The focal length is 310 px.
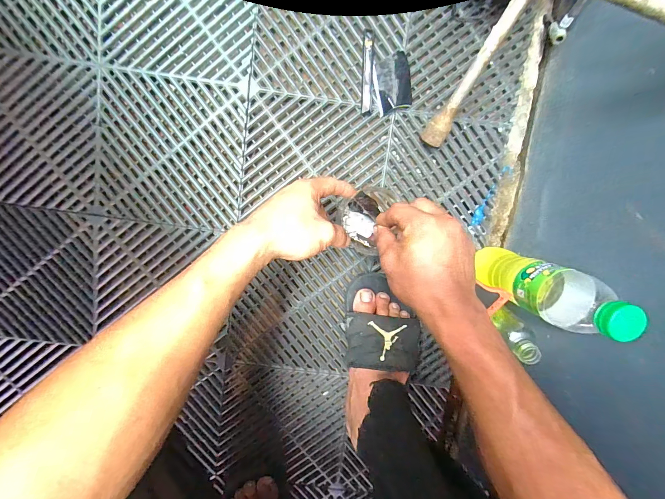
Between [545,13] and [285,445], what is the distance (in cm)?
74.0

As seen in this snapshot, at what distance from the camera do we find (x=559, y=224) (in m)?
0.394

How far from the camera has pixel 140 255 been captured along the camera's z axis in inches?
17.75

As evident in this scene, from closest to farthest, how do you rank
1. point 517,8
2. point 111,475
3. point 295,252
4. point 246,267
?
1. point 111,475
2. point 246,267
3. point 295,252
4. point 517,8

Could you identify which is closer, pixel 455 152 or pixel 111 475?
pixel 111 475

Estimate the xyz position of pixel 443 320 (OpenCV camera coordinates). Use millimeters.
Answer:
(95, 61, 271)

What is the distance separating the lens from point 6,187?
424 mm

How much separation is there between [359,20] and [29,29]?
16.95 inches

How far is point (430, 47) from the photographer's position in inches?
16.93

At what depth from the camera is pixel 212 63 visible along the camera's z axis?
0.416 meters

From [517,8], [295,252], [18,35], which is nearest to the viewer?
[295,252]

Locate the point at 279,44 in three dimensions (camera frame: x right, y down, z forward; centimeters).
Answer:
(-7.1, -27.1, 41.7)

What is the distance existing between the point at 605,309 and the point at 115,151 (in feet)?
1.910

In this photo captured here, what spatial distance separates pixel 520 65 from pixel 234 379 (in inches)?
24.14

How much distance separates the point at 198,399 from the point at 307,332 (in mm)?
200

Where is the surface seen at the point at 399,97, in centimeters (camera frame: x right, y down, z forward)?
(9.0, -20.7, 43.1)

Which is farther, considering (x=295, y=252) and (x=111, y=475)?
(x=295, y=252)

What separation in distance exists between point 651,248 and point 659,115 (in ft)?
0.407

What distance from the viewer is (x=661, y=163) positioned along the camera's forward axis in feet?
0.955

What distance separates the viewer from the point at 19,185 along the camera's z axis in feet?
1.395

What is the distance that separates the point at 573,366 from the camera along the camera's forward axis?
1.114ft

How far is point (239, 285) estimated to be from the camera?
0.807 ft

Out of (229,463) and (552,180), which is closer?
(552,180)
